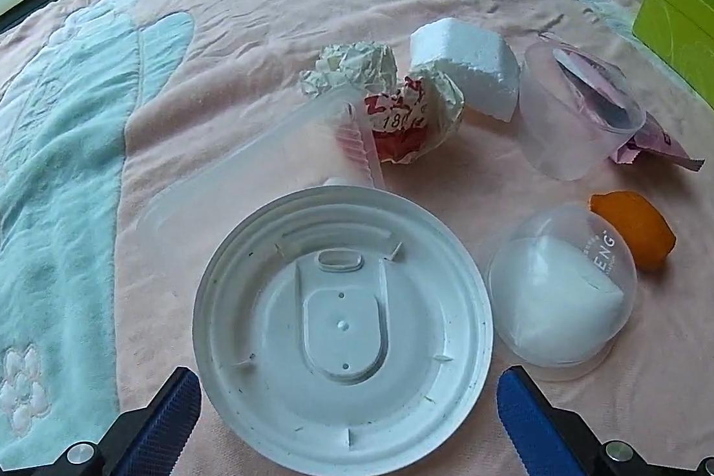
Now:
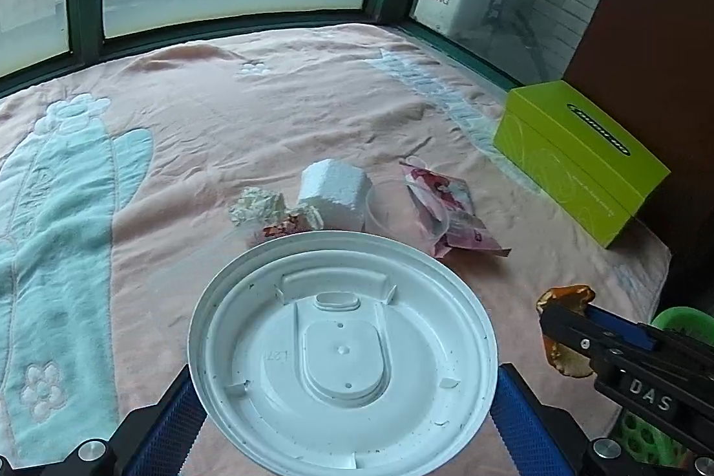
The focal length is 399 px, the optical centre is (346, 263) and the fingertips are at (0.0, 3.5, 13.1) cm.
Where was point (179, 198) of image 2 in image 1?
[225, 79]
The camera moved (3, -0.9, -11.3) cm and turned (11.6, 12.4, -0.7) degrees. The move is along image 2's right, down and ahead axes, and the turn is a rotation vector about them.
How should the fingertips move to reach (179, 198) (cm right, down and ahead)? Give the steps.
Match in image 1: (225, 79)
Lens distortion: too large to triangulate
Depth ≈ 31.2 cm
Right of the camera ≈ -14.0 cm
Down from the camera ≈ -5.5 cm
From the fingertips = (right, down, depth) - fingertips = (-14.0, -5.5, 31.2) - (0.0, 3.5, 13.1) = (-14.0, -9.0, 18.1) cm
Between the fingers? no
